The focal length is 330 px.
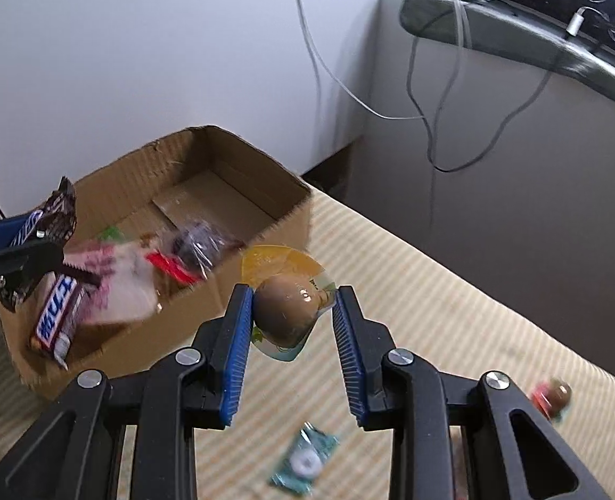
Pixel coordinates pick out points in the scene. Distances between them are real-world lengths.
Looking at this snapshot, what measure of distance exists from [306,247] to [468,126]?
39.3cm

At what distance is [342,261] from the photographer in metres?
0.289

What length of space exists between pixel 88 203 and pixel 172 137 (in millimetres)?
112

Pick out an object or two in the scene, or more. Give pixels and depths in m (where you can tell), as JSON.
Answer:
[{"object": "green packet", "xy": [304, 459], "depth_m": 0.179}, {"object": "clear dark candy bag", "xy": [195, 246]}, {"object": "clear yellow-edged wrapper", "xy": [288, 307]}, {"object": "pink-white packet", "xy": [117, 286], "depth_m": 0.208}, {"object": "red-wrapped ball", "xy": [554, 395]}]

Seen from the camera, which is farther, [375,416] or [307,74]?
[307,74]

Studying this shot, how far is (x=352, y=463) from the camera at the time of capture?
0.596 ft

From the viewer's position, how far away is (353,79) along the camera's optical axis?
0.525 meters

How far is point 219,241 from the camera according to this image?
0.246 meters

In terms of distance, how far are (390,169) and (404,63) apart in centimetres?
23.0

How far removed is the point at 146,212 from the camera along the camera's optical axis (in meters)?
0.311

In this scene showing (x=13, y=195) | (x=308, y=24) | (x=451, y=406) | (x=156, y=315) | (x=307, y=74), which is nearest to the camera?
(x=451, y=406)

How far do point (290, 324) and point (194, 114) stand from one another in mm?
310

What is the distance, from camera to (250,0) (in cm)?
28.8

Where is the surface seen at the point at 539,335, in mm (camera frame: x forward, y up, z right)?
(236, -84, 210)

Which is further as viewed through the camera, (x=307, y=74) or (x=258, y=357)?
(x=307, y=74)

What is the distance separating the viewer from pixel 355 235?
307 mm

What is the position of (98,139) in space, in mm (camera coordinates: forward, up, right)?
(258, 103, -204)

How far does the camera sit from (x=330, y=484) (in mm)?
172
